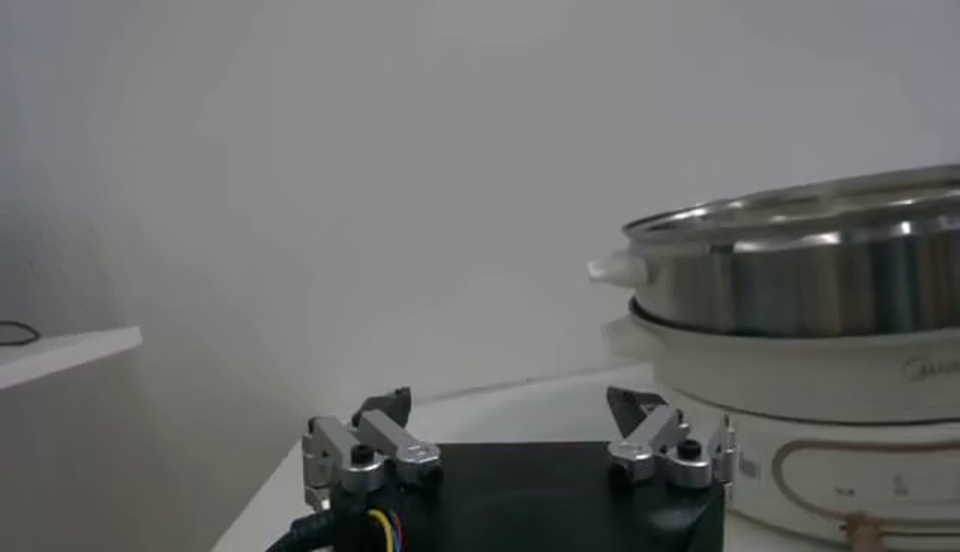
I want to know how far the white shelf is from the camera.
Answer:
388mm
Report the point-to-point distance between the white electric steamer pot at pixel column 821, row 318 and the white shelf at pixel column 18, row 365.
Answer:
575mm
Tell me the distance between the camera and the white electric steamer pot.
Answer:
288mm
